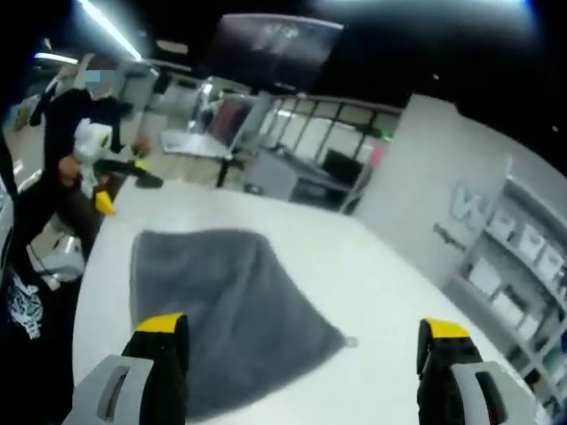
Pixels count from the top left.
Tell me which of the towel at (x=219, y=306) and the table at (x=381, y=276) sits nearer to the lens.
a. the towel
b. the table
a.
Tell me which of the surface at (x=413, y=203) and the surface at (x=234, y=269) sits nearer to the lens.
a. the surface at (x=234, y=269)
b. the surface at (x=413, y=203)
a.
Tell me which of the surface at (x=230, y=255) and the surface at (x=325, y=189) sits nearer to the lens.
a. the surface at (x=230, y=255)
b. the surface at (x=325, y=189)
a.
Tell me which of the surface at (x=363, y=190) and the surface at (x=409, y=381) sits nearer to the lens.
a. the surface at (x=363, y=190)
b. the surface at (x=409, y=381)
b.
Camera distance of the surface at (x=370, y=331)?
a. 0.367 m
b. 0.195 m
a.
